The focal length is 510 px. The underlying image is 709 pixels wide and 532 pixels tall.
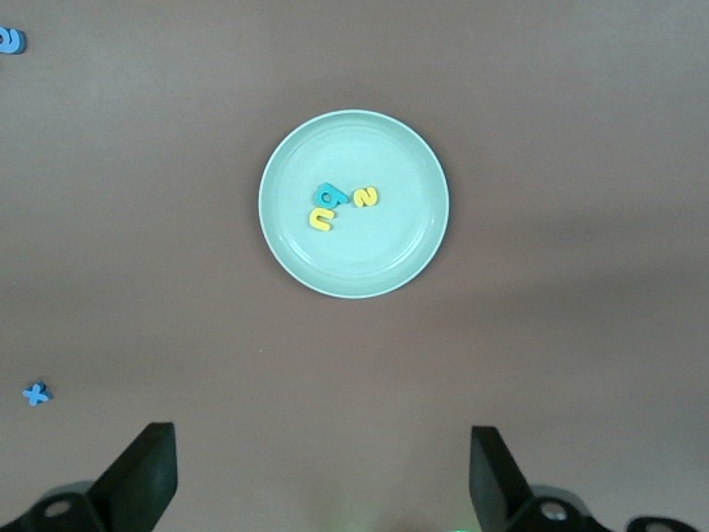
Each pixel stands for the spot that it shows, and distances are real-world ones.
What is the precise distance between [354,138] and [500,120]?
154mm

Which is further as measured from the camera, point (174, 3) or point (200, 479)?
point (200, 479)

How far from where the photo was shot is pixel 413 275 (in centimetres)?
54.6

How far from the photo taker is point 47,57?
51.0cm

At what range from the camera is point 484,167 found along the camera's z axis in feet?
1.752

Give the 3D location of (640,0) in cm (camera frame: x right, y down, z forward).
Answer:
(28.5, -26.4, 48.6)

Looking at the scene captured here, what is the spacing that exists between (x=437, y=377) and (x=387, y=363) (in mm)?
64

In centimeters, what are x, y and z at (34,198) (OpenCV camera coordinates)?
(-35.1, -7.4, 55.1)

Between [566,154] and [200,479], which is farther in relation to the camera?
[200,479]

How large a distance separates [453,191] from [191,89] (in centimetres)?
29.5

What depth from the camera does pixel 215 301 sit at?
581mm

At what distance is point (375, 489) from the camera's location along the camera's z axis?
649 millimetres

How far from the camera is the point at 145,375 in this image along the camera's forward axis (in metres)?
0.609

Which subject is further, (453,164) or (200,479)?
(200,479)

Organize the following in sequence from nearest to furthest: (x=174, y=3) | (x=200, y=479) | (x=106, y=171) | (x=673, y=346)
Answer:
1. (x=174, y=3)
2. (x=106, y=171)
3. (x=673, y=346)
4. (x=200, y=479)

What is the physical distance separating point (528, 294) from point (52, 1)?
58.7 centimetres

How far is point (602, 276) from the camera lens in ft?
1.854

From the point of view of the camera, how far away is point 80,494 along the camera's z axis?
0.114 m

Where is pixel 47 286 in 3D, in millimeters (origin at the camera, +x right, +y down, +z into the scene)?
(-353, 24, 580)

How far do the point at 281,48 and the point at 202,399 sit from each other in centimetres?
41.5

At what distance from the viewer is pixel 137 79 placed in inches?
20.28

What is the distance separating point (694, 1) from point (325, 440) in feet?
2.048

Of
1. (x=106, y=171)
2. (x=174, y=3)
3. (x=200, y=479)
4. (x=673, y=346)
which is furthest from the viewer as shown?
(x=200, y=479)
